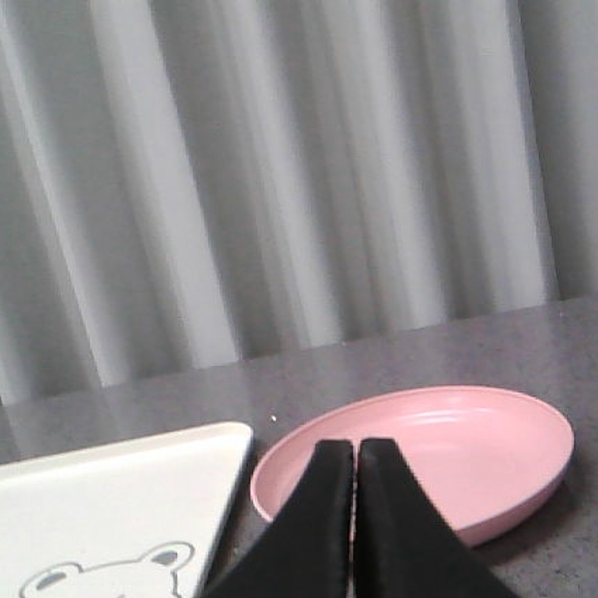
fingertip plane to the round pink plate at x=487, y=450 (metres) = 0.284
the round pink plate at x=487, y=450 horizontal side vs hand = right
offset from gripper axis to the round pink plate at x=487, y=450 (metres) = right by 0.086, then down by 0.169
